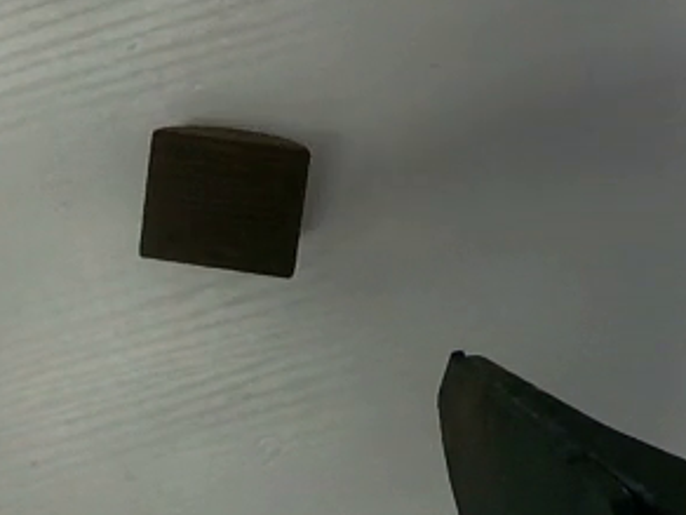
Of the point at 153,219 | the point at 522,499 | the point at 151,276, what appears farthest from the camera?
the point at 151,276

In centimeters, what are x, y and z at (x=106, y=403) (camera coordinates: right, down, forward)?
(-6.1, 3.8, 23.6)

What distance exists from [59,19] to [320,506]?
139 millimetres

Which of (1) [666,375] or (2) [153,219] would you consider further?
(1) [666,375]

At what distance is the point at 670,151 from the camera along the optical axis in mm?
221

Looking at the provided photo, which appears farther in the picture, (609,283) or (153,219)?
(609,283)

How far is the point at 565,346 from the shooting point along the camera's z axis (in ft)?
0.765

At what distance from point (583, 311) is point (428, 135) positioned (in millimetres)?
56

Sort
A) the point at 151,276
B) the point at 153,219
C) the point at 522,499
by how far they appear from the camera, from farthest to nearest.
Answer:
the point at 151,276
the point at 153,219
the point at 522,499

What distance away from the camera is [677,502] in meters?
0.090

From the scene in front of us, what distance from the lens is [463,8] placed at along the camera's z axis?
21.1 cm

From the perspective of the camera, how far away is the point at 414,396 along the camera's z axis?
0.236m

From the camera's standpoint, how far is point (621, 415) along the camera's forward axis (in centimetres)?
23.8

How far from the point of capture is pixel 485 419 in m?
0.129

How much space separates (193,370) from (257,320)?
2.1 cm

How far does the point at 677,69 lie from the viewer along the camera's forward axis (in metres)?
0.216

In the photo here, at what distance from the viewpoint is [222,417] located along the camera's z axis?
23.7 cm

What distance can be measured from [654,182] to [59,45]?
14.0 cm

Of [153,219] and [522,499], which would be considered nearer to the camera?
[522,499]

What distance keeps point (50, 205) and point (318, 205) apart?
0.066 m

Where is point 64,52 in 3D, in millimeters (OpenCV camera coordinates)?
(-66, -48, 211)

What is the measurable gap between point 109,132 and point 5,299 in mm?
52

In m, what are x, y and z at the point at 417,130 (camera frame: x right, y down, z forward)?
(0.016, -0.029, 0.218)
